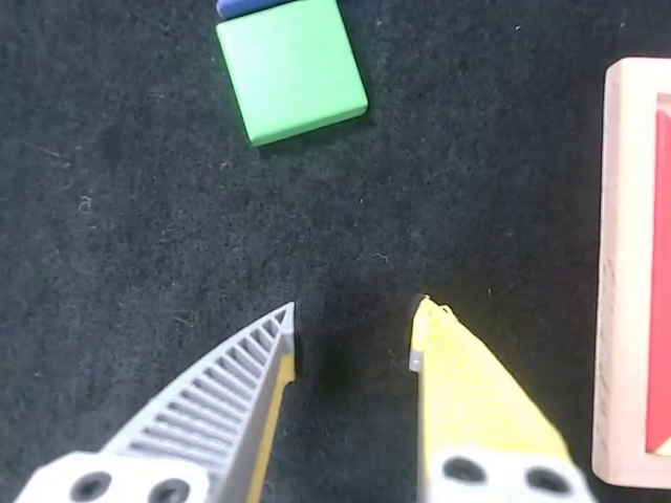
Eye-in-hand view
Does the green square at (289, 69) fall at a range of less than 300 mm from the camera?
yes
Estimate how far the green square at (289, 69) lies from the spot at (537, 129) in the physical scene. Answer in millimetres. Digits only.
82
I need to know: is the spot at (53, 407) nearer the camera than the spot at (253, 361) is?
no
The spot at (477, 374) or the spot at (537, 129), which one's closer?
spot at (477, 374)
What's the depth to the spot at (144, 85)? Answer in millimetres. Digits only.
162
